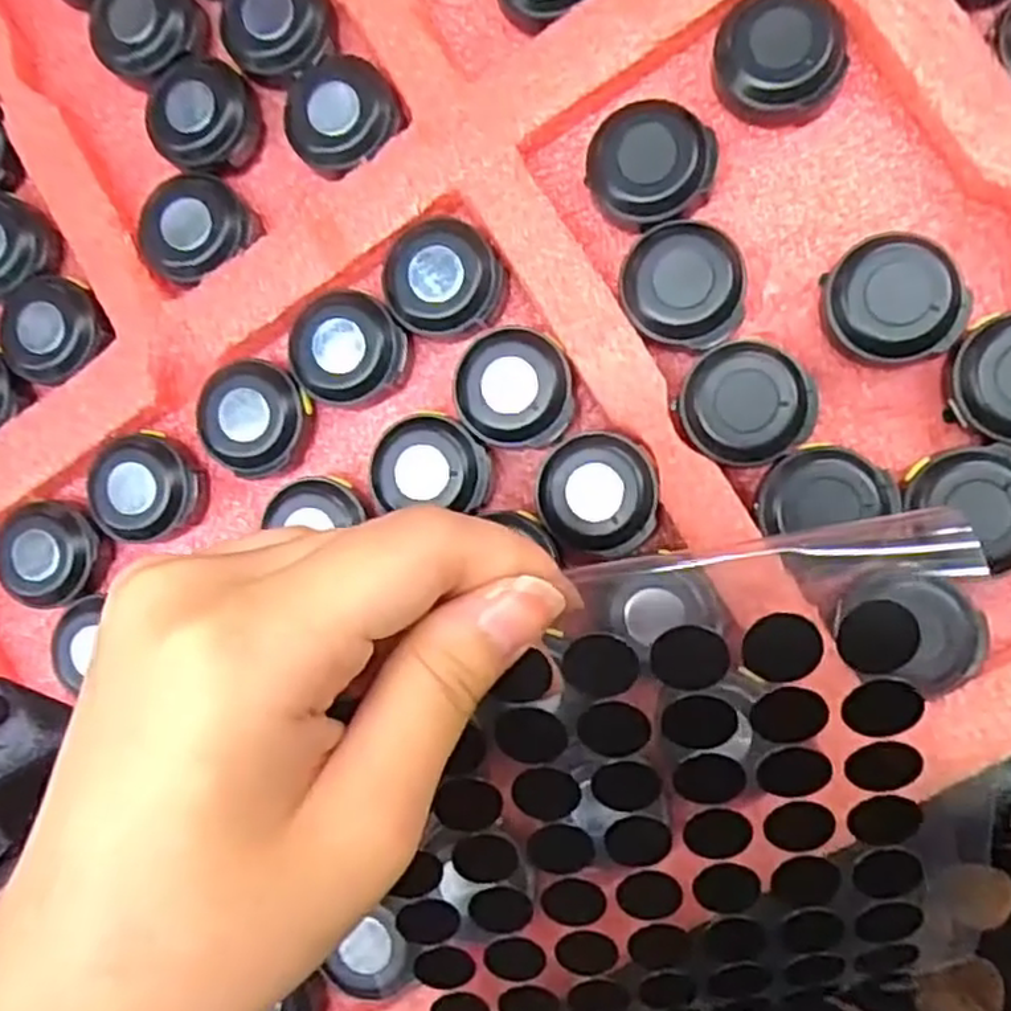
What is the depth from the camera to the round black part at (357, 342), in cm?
22.1
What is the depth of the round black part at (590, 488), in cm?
20.5
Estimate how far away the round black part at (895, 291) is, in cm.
19.7
